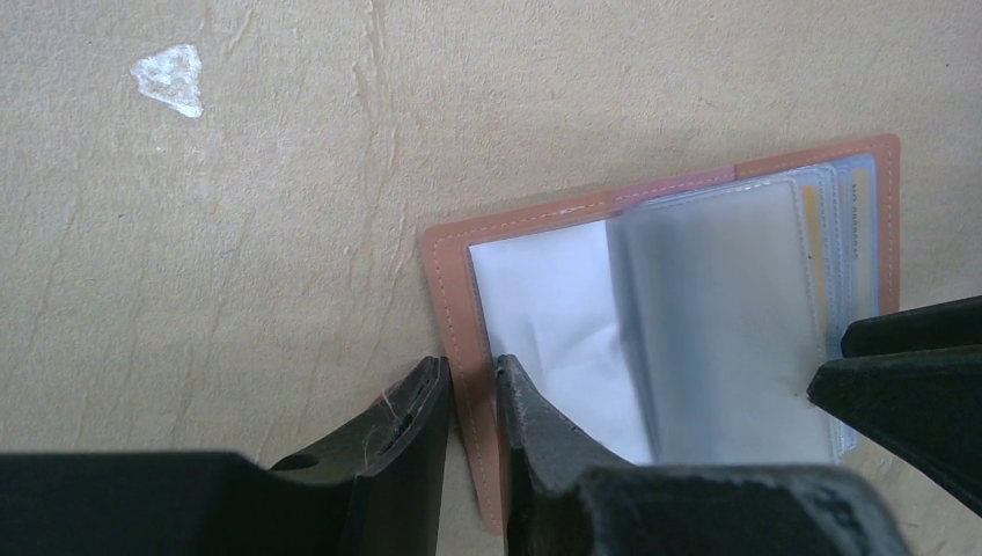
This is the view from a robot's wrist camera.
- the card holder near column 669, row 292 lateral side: right
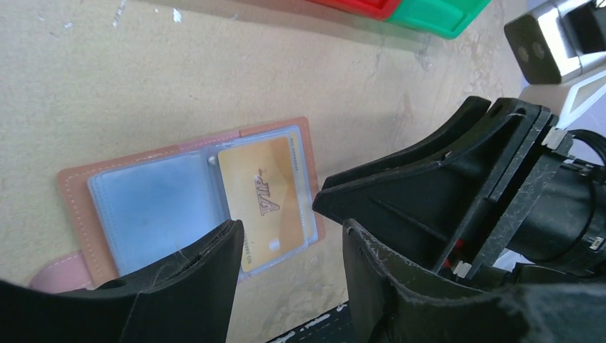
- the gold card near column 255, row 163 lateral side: left
